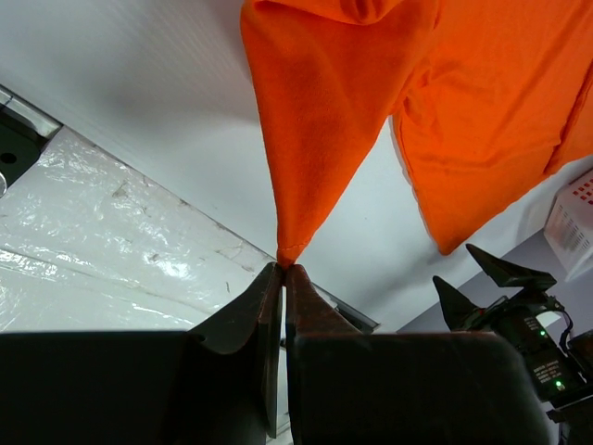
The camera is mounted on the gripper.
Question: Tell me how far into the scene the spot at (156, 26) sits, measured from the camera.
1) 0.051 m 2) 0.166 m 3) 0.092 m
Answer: 2

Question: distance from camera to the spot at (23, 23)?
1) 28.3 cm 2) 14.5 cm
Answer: 2

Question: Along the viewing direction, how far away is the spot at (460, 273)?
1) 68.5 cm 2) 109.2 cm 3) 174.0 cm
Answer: 1

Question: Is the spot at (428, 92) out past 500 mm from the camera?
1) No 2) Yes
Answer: 1

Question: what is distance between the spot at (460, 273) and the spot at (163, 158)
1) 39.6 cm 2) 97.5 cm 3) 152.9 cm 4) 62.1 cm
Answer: 4

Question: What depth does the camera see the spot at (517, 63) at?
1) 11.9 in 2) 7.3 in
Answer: 1

